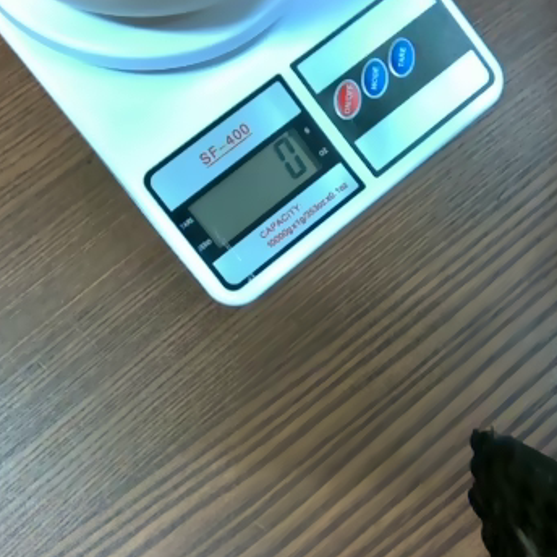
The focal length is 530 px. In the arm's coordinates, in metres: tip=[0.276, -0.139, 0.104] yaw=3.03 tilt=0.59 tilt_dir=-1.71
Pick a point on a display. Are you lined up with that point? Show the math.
Display: pixel (263, 183)
Where the gripper would land: (232, 394)
Offset right in the picture ~ 0.011 m
Offset up in the picture ~ 0.081 m
Picture right, in the arm's axes = (cos(yaw), sin(yaw)) = (cos(3.03), sin(3.03)) = (-0.994, 0.111)
Picture up, in the arm's axes = (-sin(yaw), cos(yaw)) = (-0.111, -0.994)
Move = offset right * picture right + offset up * picture up = 0.011 * (-0.994, 0.111) + 0.081 * (-0.111, -0.994) = (-0.020, -0.079) m
Goal = tip + move = (0.276, -0.139) + (-0.020, -0.079) = (0.256, -0.218) m
Distance to move = sqrt((-0.020)**2 + (-0.079)**2) = 0.081 m
Lined up (within 0.02 m)? 0.081 >= 0.02, so no
